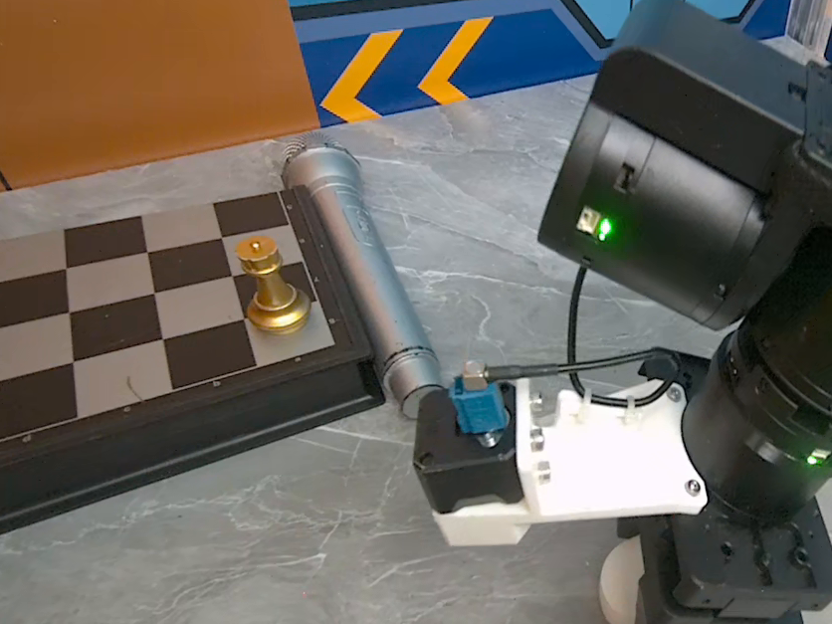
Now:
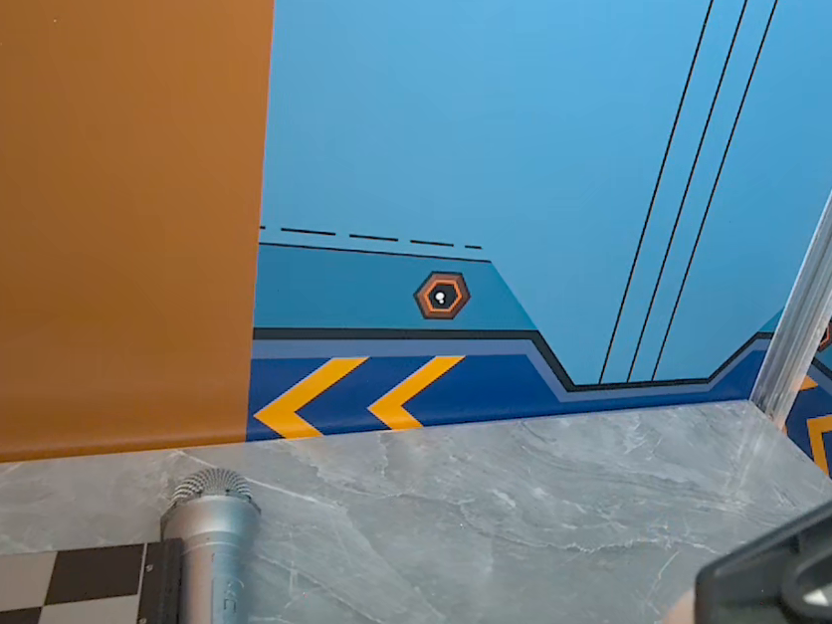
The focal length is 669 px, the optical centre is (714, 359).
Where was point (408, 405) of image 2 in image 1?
[454, 79]
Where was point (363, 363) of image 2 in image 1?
[401, 37]
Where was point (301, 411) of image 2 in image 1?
[359, 96]
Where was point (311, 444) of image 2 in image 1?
[379, 122]
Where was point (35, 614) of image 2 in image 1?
[219, 243]
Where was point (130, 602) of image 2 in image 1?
[286, 230]
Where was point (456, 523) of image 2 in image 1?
[528, 166]
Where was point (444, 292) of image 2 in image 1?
out of view
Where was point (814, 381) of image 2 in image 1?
out of view
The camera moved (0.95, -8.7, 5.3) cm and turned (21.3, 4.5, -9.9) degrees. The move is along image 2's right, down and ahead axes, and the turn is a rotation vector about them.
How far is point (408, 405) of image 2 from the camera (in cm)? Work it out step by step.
Same point in image 1: (454, 79)
Lens distortion: small, but non-square pixels can throw off triangulation
Depth by eye ≈ 61.1 cm
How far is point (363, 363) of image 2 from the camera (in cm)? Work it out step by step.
Same point in image 1: (401, 37)
Lens distortion: small, but non-square pixels can throw off triangulation
Depth by eye ≈ 56.7 cm
